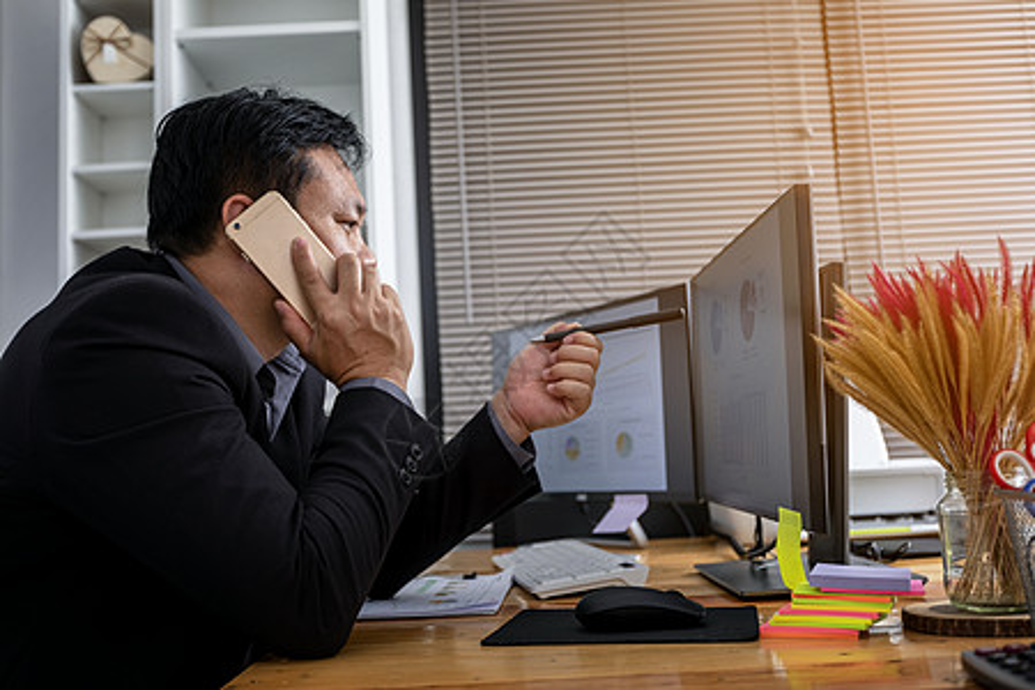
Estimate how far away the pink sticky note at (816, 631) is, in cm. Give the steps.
Edges: (759, 630), (862, 632)
Real size across the view ≈ 8.9 cm
Apparent size = sqrt((862 - 759)^2 + (632 - 630)^2) = 103 px
Focal length ≈ 960 px
Depth = focal length * real size / apparent size = 960 * 8.9 / 103 = 83.0 cm
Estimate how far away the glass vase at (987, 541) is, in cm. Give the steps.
Edges: (980, 478), (990, 612)
Real size across the view ≈ 11.7 cm
Apparent size = sqrt((990 - 980)^2 + (612 - 478)^2) = 134 px
Depth = focal length * real size / apparent size = 960 * 11.7 / 134 = 83.8 cm
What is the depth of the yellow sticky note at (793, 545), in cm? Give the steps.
Edges: (785, 508), (795, 593)
Real size across the view ≈ 9.0 cm
Apparent size = sqrt((795 - 785)^2 + (593 - 508)^2) = 86 px
Depth = focal length * real size / apparent size = 960 * 9.0 / 86 = 100.5 cm
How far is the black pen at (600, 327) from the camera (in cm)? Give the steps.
Edges: (535, 340), (685, 313)
Real size across the view ≈ 23.1 cm
Apparent size = sqrt((685 - 535)^2 + (340 - 313)^2) = 152 px
Depth = focal length * real size / apparent size = 960 * 23.1 / 152 = 145.9 cm
